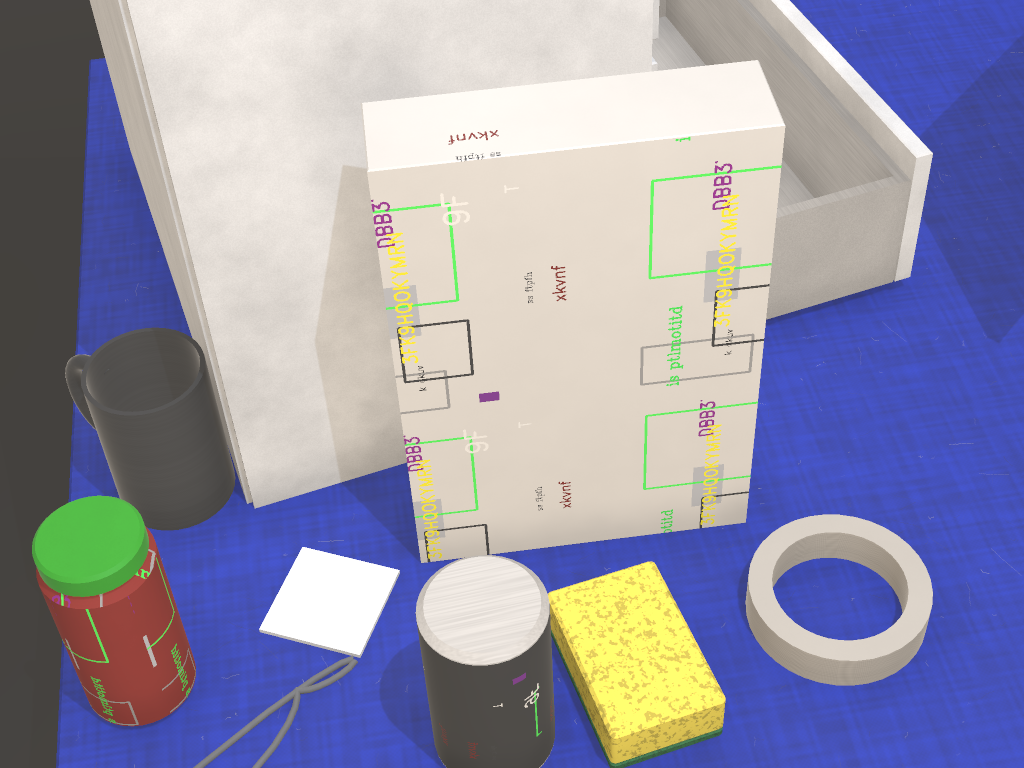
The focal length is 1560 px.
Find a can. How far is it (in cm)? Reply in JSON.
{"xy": [488, 663], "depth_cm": 74.6}
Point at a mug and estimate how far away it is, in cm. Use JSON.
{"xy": [161, 442], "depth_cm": 91.0}
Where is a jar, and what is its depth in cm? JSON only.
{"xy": [114, 609], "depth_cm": 78.9}
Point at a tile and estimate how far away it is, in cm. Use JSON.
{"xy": [330, 602], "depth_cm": 91.8}
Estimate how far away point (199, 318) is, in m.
0.87
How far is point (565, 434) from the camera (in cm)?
87.3
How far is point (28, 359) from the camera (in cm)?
204.4
